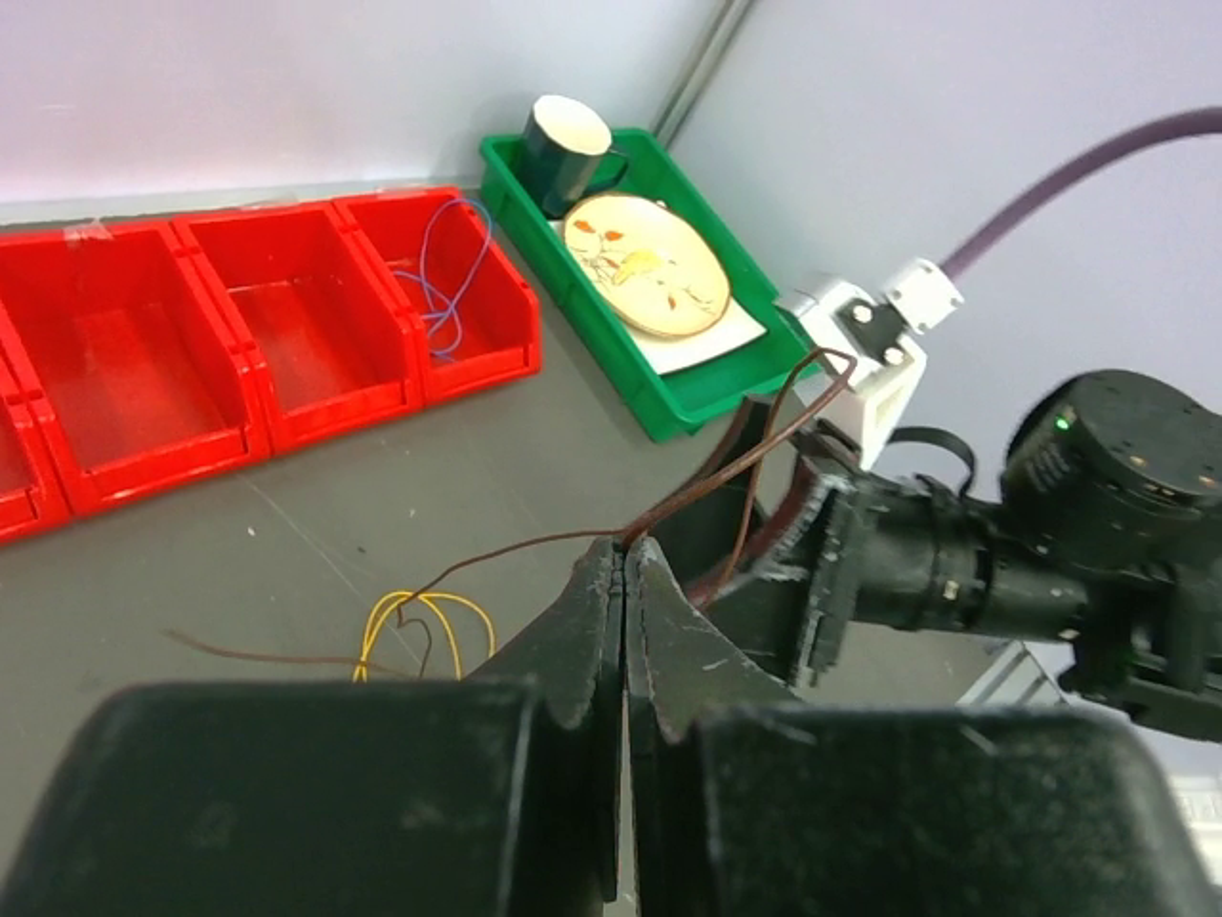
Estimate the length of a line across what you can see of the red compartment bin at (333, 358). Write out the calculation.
Physical size ≈ 18.3 cm
Edge pixels: (265, 210), (361, 426)
Apparent size = sqrt((361 - 265)^2 + (426 - 210)^2) = 236 px
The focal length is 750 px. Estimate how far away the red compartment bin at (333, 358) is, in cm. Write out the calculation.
Distance = focal length * physical size / apparent size = 750 * 18.3 / 236 = 58.2 cm
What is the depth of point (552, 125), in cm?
73.0
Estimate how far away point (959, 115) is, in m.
0.70
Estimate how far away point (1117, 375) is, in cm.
26.8
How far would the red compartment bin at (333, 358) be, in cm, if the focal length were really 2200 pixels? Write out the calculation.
Distance = focal length * physical size / apparent size = 2200 * 18.3 / 236 = 170.6 cm
